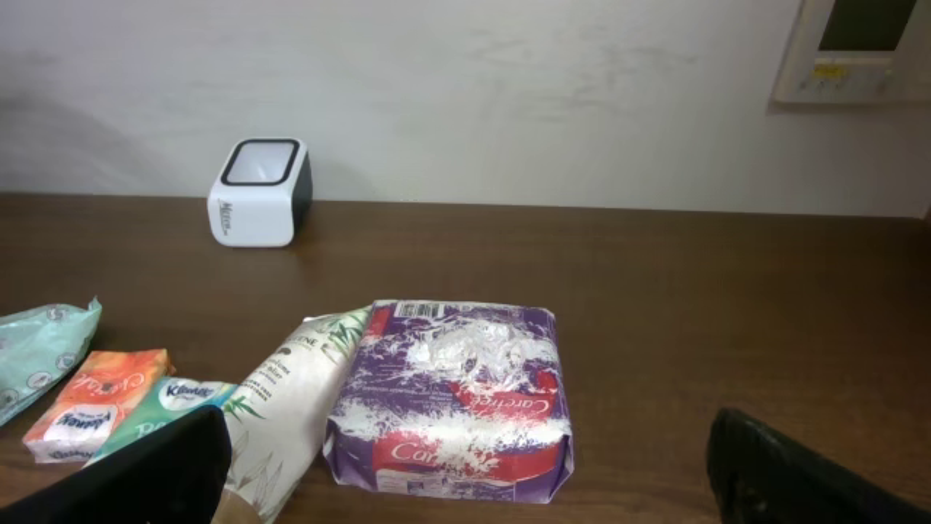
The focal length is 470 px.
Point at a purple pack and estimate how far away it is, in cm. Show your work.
Position in the image: (451, 430)
Edge pixels: (341, 394), (566, 406)
Size in the image = √((566 - 341)² + (406 - 394)²) = 225 px
Real size ≈ 12.1 cm
Distance from the camera = focal length × real size / size in the image = 470 × 12.1 / 225 = 25.3 cm
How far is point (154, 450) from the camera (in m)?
0.075
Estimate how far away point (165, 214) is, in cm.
59.8
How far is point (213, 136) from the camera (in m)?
0.606
